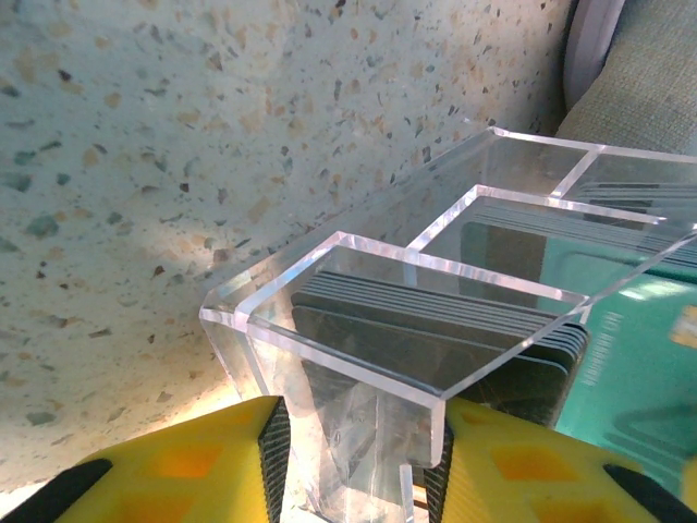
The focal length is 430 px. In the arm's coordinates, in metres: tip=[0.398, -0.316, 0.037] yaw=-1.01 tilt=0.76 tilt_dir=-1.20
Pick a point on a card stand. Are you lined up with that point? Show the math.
Card stand: pixel (359, 328)
Going straight down, the gripper lands at: (354, 416)
Gap right in the picture ≈ 0.002 m
Gap up in the picture ≈ 0.024 m
Picture right, in the arm's axes = (cos(yaw), sin(yaw)) = (cos(-1.01), sin(-1.01)) = (0.532, -0.847)
Picture up, in the arm's axes = (-sin(yaw), cos(yaw)) = (0.847, 0.532)
Move = gap right × picture right + gap up × picture up = 0.002 × (0.532, -0.847) + 0.024 × (0.847, 0.532) = (0.021, 0.011) m
Goal = tip + move = (0.398, -0.316) + (0.021, 0.011) = (0.419, -0.305) m
Distance to move = √(0.021² + 0.011²) = 0.024 m
Lined up (within 0.02 m)? 0.024 ≥ 0.02, so no
